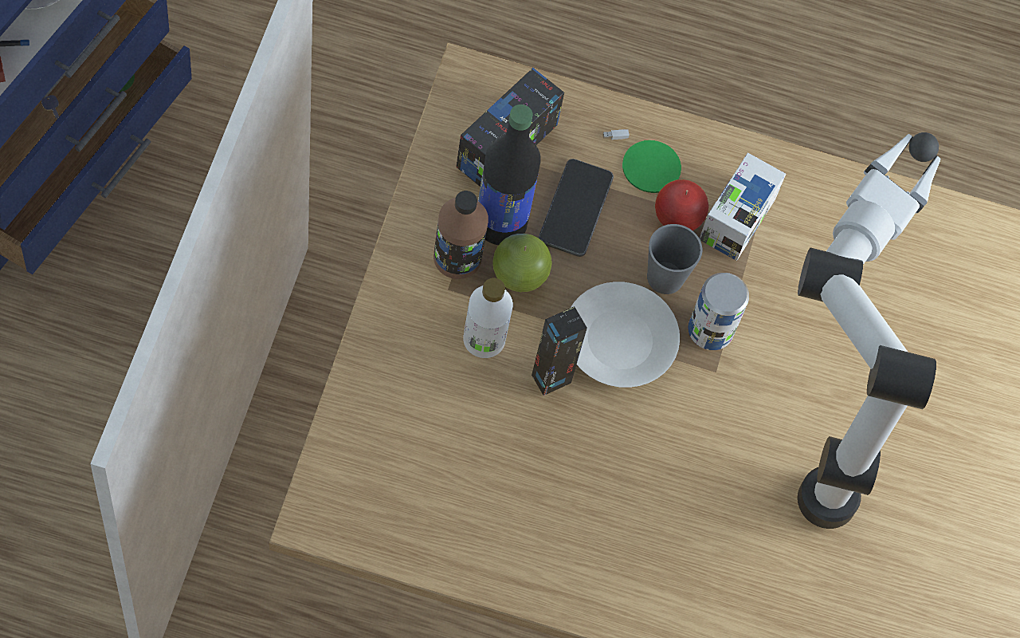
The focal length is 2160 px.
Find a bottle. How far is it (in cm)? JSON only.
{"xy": [488, 319], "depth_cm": 292.1}
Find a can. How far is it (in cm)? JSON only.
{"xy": [718, 311], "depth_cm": 295.5}
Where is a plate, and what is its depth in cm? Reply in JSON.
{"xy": [626, 334], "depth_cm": 305.7}
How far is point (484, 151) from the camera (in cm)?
306.1
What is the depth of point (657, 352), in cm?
304.3
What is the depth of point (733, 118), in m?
4.204
